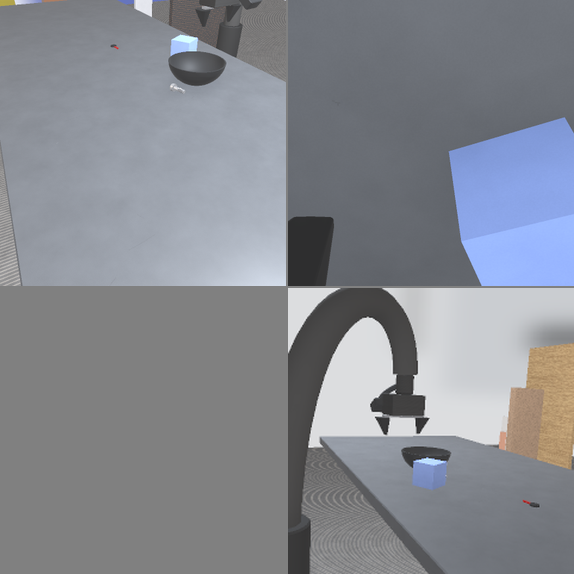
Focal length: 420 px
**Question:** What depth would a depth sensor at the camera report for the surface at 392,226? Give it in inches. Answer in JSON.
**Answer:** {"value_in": 9.9}

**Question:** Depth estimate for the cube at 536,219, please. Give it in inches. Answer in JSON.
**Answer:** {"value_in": 6.6}

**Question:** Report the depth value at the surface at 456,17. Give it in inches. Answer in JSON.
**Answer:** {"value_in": 6.9}

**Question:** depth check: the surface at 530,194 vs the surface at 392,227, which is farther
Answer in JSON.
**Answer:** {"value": "surface at 392,227"}

